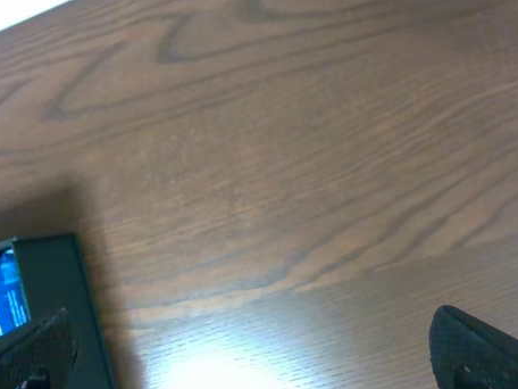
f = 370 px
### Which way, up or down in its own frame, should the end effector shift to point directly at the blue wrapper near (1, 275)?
Down.

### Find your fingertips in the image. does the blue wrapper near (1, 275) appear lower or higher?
Higher.

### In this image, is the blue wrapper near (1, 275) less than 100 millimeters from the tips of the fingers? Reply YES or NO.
NO.

